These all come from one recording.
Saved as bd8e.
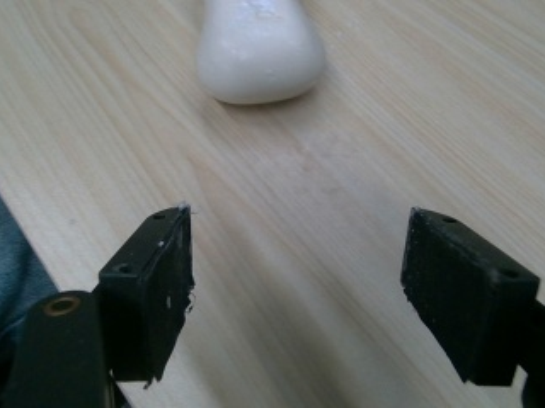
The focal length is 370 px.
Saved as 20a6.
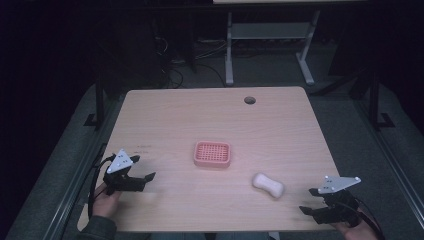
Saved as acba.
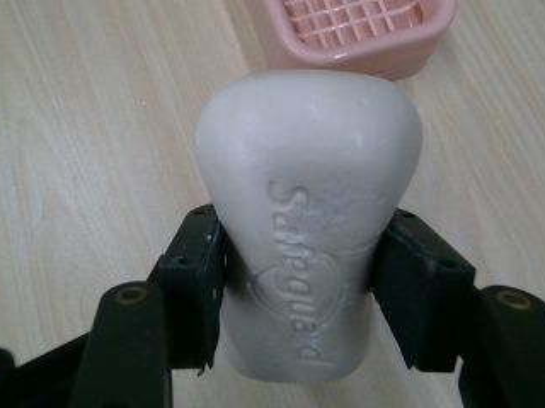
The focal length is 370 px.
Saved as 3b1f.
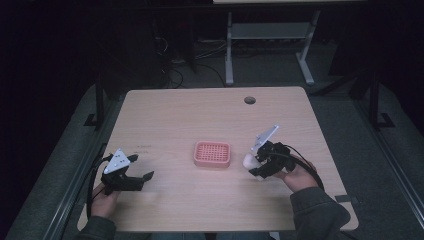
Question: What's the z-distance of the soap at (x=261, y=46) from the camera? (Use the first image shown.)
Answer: 13.9 centimeters.

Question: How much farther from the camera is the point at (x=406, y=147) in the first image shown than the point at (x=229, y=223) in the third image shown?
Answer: 6.8 centimeters.

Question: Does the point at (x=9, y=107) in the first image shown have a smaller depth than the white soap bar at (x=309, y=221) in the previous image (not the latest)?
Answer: No.

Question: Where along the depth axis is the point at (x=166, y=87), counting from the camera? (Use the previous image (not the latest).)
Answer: 18.8 centimeters.

